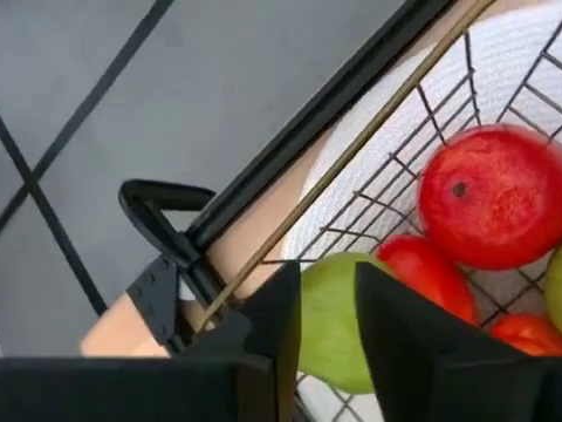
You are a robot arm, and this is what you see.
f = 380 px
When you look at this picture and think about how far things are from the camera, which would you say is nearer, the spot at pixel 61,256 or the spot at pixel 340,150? It looks like the spot at pixel 340,150 is nearer.
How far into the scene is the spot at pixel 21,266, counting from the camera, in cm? The spot at pixel 21,266 sits about 176 centimeters away.
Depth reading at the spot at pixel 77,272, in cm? I'd say 161 centimeters.
